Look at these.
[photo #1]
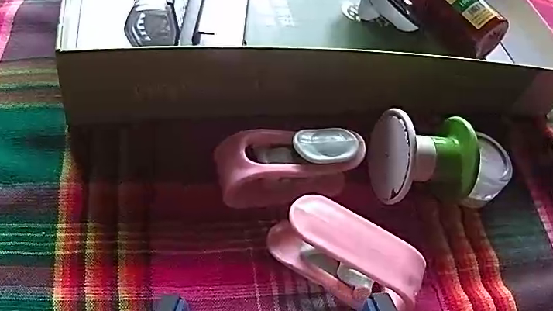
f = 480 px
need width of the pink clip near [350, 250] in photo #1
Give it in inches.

1.0 inches

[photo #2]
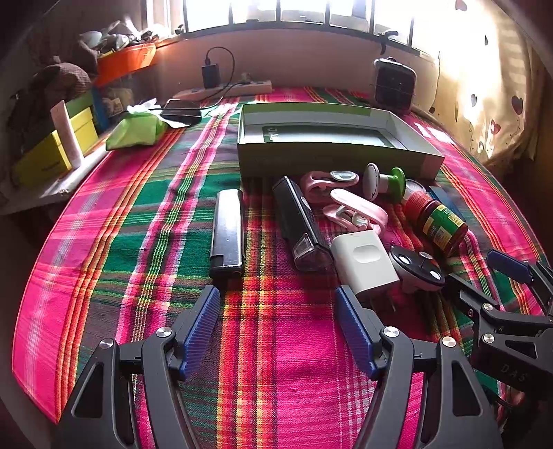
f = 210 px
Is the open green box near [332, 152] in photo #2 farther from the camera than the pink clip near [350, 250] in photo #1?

yes

